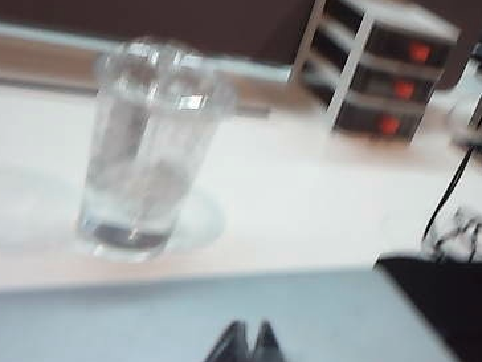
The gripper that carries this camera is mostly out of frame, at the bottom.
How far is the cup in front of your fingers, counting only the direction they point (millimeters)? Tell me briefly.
The cup: 249 millimeters.
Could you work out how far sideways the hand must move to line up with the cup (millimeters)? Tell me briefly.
Should be 80 millimeters to the left.
